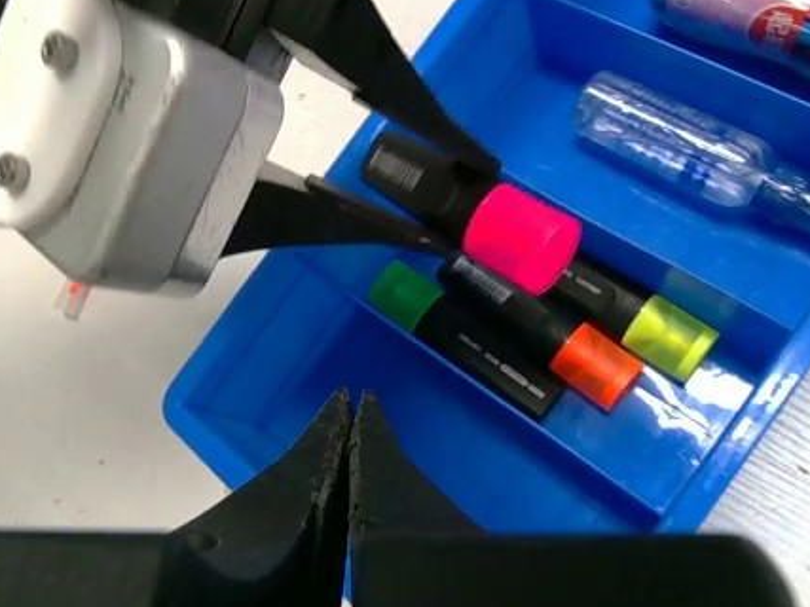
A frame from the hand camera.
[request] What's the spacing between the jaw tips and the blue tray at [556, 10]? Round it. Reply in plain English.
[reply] Distance from the fingertips to the blue tray at [556, 10]: 27 cm.
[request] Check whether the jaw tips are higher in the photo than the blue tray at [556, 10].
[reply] No.
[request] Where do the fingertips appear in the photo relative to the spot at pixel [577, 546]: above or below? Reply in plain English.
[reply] The fingertips appear above the spot at pixel [577, 546] in the photo.
